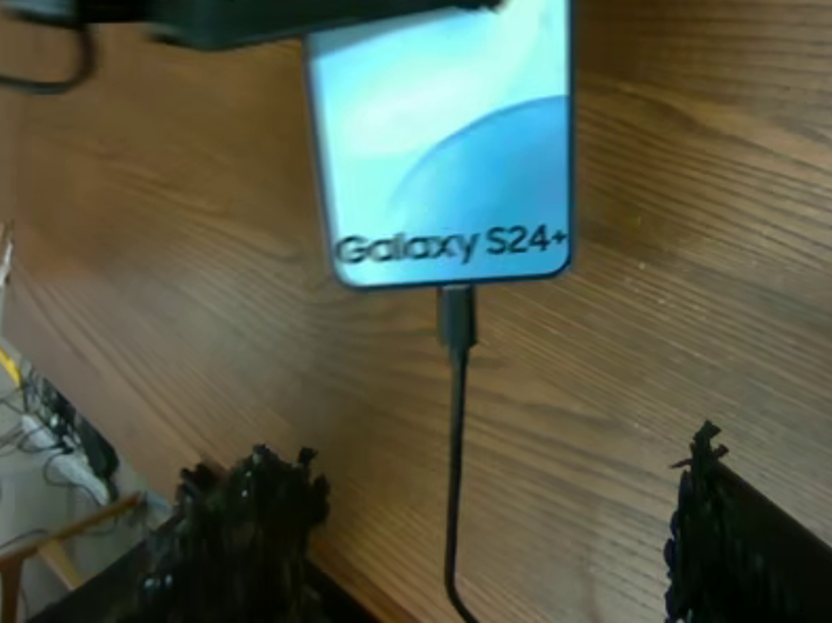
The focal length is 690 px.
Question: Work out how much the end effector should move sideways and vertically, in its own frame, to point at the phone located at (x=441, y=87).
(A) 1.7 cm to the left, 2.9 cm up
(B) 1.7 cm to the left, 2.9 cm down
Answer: (A)

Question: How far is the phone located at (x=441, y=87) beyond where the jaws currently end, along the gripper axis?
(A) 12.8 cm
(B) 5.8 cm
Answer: (A)

